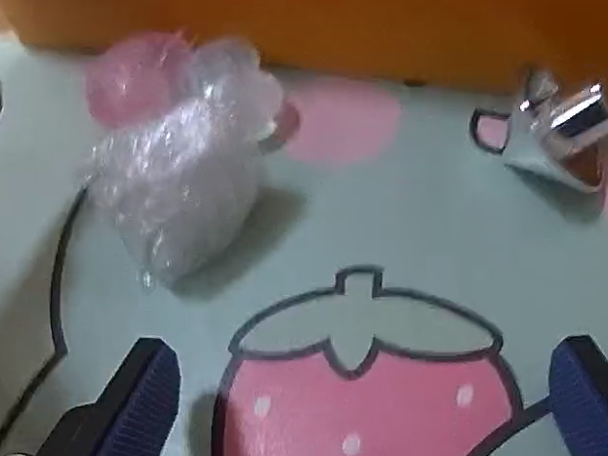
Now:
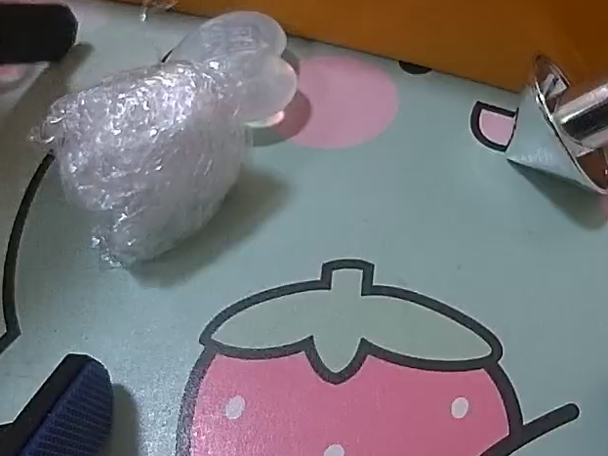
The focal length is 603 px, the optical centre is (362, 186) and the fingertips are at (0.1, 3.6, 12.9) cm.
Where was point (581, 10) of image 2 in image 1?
[564, 19]
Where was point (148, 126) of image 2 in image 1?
[173, 156]
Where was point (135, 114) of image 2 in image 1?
[160, 147]
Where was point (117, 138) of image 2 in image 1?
[147, 170]
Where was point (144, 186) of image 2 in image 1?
[176, 210]
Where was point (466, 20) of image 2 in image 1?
[455, 37]
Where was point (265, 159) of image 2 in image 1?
[281, 178]
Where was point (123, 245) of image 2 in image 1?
[162, 266]
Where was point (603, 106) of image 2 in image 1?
[591, 109]
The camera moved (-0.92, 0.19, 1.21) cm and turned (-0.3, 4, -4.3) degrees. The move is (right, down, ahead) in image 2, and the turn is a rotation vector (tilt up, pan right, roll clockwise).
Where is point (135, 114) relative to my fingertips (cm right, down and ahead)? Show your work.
Same point in image 1: (160, 147)
Lens distortion: too large to triangulate
Depth by eye ≈ 11.7 cm
Right of the camera ≈ -4.7 cm
Down from the camera ≈ -1.5 cm
From the fingertips = (right, down, depth) - fingertips = (-4.7, -1.5, 11.7) - (0.1, 3.6, 12.9) = (-4.8, -5.1, -1.2) cm
Between the fingers? no
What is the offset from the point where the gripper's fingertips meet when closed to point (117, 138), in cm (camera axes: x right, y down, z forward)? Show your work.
Same point in image 1: (147, 170)
Lens distortion: too large to triangulate
Depth by eye ≈ 11.4 cm
Right of the camera ≈ -4.9 cm
Down from the camera ≈ -1.0 cm
From the fingertips = (right, down, depth) - fingertips = (-4.9, -1.0, 11.4) - (0.1, 3.6, 12.9) = (-5.0, -4.6, -1.5) cm
Between the fingers? no
